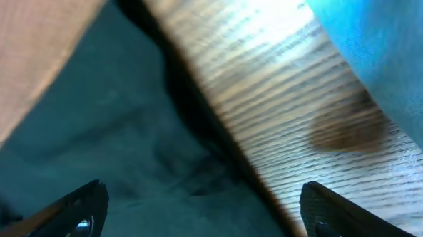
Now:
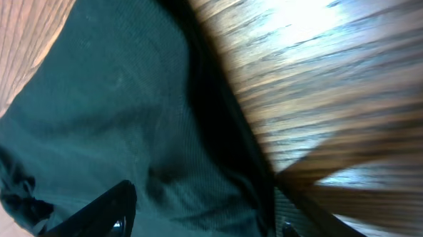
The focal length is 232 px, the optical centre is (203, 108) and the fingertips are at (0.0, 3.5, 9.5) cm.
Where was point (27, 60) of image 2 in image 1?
[24, 95]
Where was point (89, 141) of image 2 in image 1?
[84, 156]
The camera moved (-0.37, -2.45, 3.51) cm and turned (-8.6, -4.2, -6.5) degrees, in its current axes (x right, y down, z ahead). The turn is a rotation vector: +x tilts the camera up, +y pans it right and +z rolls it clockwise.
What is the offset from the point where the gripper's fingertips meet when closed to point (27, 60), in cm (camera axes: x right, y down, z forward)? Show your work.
Match in image 1: (24, 95)
Lens distortion: small
With the camera's turn undone = (24, 95) rotated by (8.6, 4.2, 6.5) degrees = (50, 42)
Shift in x = 50 − 27 = 23 px
Pixels from centre = 50 − 203 = -153 px
Depth = (focal length × move right − pixels from centre × move ahead) / shift = (232 × (-0.37) − (-153) × 3.51) / 23 = (-85.84 − (-537.03)) / 23 = 451.19 / 23 = 19.6 cm
Right of the camera ≈ -15.1 cm
Down from the camera ≈ -4.1 cm
From the fingertips = (right, down, depth) − fingertips = (-15.1, -4.1, 19.6) − (0.0, 3.5, 9.5) = (-15.1, -7.6, 10.1) cm
If I closed now, would that point be between the fingertips? no
